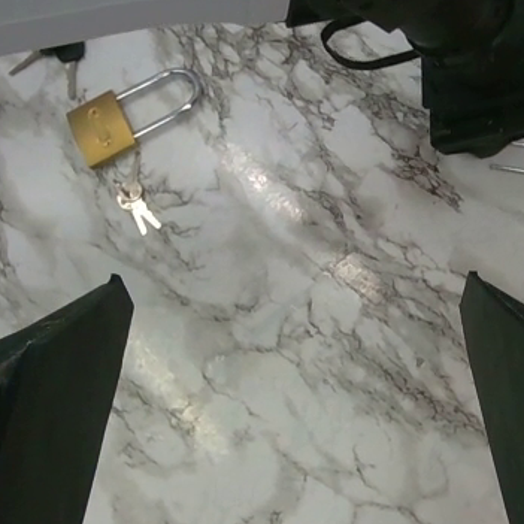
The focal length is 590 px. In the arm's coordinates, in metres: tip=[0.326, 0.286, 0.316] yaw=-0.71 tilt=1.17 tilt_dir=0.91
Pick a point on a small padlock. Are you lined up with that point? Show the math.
Small padlock: at (99, 124)
Going straight down, the gripper lands at: (350, 359)
Error right in the image ≈ -0.206 m
Error up in the image ≈ 0.192 m
Image right, in the arm's axes = (cos(yaw), sin(yaw)) = (cos(-0.71), sin(-0.71)) = (0.758, -0.652)
Image up, in the arm's axes = (-sin(yaw), cos(yaw)) = (0.652, 0.758)
Move = error right × image right + error up × image up = -0.206 × (0.758, -0.652) + 0.192 × (0.652, 0.758) = (-0.031, 0.280) m
Target = tip + move = (0.326, 0.286) + (-0.031, 0.280) = (0.295, 0.566) m
Length of the move = √((-0.031)² + 0.280²) = 0.282 m
Lined up (within 0.02 m)? 0.282 ≥ 0.02, so no
